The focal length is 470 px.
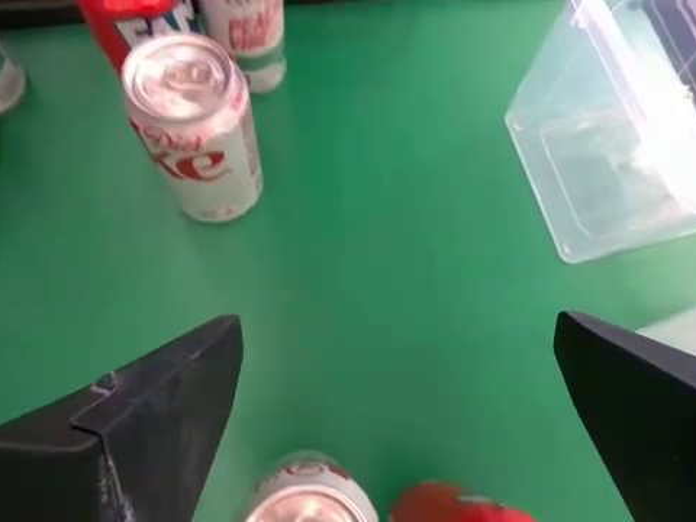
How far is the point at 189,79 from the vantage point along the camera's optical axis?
0.242 meters

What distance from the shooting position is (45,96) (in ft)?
1.210

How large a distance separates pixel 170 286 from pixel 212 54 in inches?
6.18

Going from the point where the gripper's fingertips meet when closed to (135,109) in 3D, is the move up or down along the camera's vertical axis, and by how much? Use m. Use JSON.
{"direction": "up", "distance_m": 0.093}

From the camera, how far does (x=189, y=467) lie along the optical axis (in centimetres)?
8.2

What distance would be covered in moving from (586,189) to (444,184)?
10.6 cm

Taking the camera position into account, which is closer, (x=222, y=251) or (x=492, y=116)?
(x=222, y=251)

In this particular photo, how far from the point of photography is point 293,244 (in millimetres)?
347

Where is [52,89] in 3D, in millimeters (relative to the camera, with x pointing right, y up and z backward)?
(-229, 133, -372)

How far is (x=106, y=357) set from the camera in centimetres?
31.0

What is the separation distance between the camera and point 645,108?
0.234 metres

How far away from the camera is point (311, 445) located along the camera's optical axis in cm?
30.3

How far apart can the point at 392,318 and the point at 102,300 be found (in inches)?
7.76

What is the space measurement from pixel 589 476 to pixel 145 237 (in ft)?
1.144

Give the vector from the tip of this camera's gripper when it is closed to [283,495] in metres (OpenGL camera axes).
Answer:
(-0.040, -0.074, -0.078)

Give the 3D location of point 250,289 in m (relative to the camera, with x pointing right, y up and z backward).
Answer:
(-0.068, -0.020, -0.333)

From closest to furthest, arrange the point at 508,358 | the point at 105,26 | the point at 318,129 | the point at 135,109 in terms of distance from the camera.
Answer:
the point at 135,109 → the point at 105,26 → the point at 508,358 → the point at 318,129

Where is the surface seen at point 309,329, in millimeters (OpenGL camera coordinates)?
(-26, -47, -327)

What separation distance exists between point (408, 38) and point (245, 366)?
0.313m

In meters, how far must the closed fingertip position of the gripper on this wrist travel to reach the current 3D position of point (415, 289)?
0.237

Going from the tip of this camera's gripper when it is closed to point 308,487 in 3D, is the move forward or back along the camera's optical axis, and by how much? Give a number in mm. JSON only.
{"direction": "forward", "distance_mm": 82}

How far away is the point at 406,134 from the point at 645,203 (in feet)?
0.626

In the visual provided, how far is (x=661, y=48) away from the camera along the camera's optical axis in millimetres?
447

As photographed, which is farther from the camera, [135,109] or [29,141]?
[29,141]

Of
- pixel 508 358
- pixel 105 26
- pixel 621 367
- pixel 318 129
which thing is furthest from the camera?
pixel 318 129

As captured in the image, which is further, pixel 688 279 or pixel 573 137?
pixel 688 279

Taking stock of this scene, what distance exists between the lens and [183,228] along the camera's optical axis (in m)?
0.344
